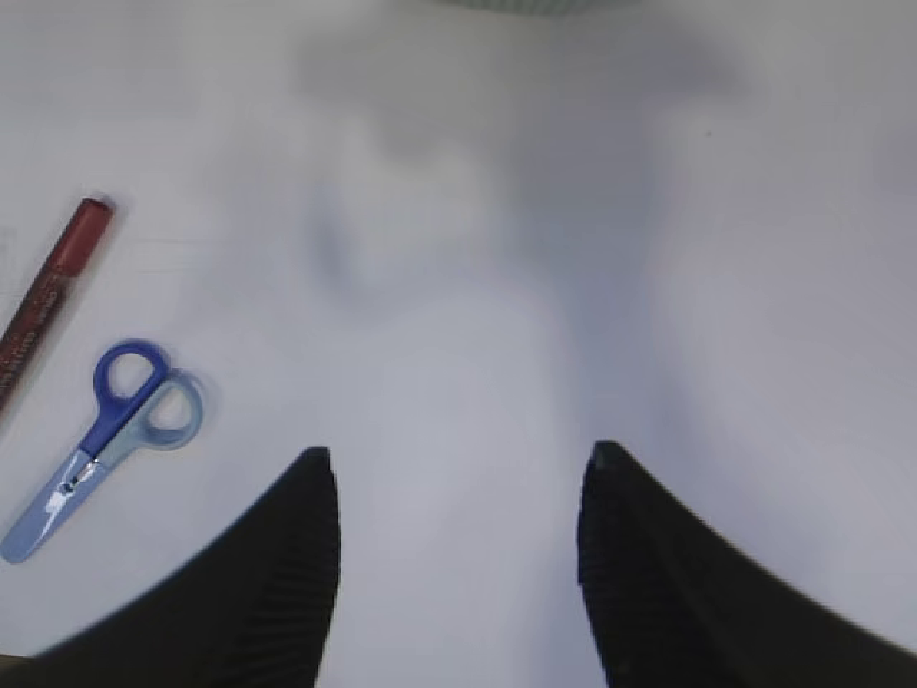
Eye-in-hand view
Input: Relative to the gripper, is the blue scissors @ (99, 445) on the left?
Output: Yes.
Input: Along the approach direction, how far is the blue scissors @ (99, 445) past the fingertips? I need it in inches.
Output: 6.7 in.
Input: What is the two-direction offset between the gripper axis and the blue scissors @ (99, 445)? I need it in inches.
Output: 6.1 in to the left and 4.3 in down.
